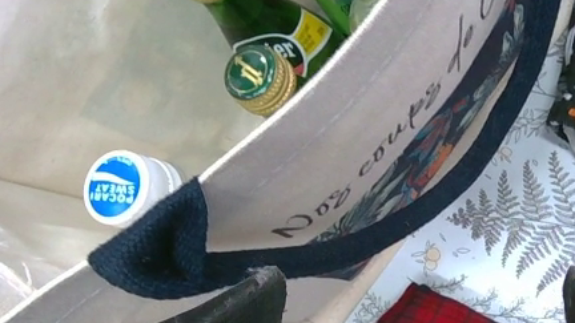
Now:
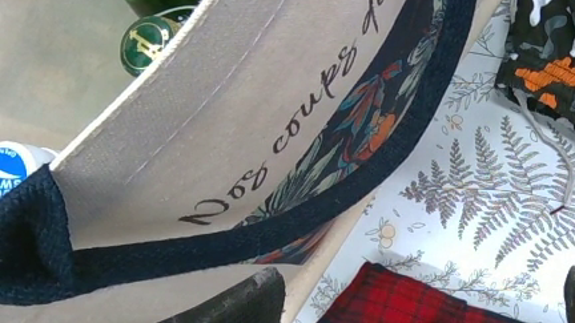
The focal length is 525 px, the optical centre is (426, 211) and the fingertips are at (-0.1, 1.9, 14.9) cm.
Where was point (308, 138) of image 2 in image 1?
[386, 164]
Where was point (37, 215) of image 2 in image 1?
[182, 221]
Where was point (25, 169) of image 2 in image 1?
[139, 177]
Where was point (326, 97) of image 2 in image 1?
[409, 127]
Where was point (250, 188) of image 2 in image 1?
[333, 206]
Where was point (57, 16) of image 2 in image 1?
[154, 36]
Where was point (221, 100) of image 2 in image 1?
[335, 127]
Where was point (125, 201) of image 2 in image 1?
[240, 212]
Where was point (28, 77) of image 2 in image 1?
[122, 90]
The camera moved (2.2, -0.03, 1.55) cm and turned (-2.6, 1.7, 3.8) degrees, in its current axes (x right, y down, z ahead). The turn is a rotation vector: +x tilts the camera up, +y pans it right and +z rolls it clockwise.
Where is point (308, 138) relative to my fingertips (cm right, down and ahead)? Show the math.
In image 1: (386, 164)
Lens distortion: small
Corrected for the turn = (386, 164) rotated by (2.6, -1.7, -3.8) degrees = (366, 143)
Disparity in x = 366 - 308 = 58 px
Pixels from centre = 366 - 426 = -60 px
Depth = (focal length * move right - pixels from centre * move ahead) / disparity = (525 * 2.2 - (-60) * 1.55) / 58 = (1155 - (-93)) / 58 = 1248 / 58 = 21.5 cm
Right of the camera = (x - centre x) * depth / focal length = (308 - 426) * 21.5 / 525 = -4.8 cm
Down from the camera = (y - centre y) * depth / focal length = (138 - 211) * 21.5 / 525 = -3.0 cm
From the fingertips = (right, down, depth) - fingertips = (-4.8, -3.0, 21.5) - (-0.1, 1.9, 14.9) = (-4.7, -4.9, 6.6) cm
Between the fingers? no
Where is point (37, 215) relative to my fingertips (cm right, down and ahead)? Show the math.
In image 1: (182, 221)
Lens distortion: small
Corrected for the turn = (182, 221) rotated by (2.6, -1.7, -3.8) degrees = (163, 214)
Disparity in x = 163 - 37 = 126 px
Pixels from centre = 163 - 426 = -263 px
Depth = (focal length * move right - pixels from centre * move ahead) / disparity = (525 * 2.2 - (-263) * 1.55) / 126 = (1155 - (-407.65)) / 126 = 1562.65 / 126 = 12.4 cm
Right of the camera = (x - centre x) * depth / focal length = (37 - 426) * 12.4 / 525 = -9.2 cm
Down from the camera = (y - centre y) * depth / focal length = (215 - 211) * 12.4 / 525 = 0.1 cm
From the fingertips = (right, down, depth) - fingertips = (-9.2, 0.1, 12.4) - (-0.1, 1.9, 14.9) = (-9.1, -1.8, -2.5) cm
Between the fingers? no
